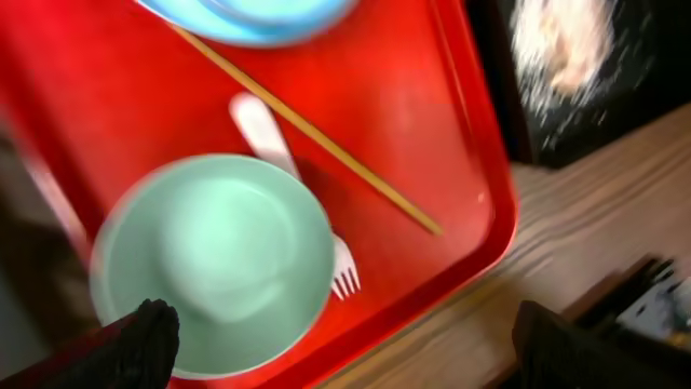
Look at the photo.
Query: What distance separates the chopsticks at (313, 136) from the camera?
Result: 9.5 in
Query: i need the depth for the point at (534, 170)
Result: 13.1 in
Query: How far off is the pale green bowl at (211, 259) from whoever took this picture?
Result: 8.8 in
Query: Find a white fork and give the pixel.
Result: (265, 119)
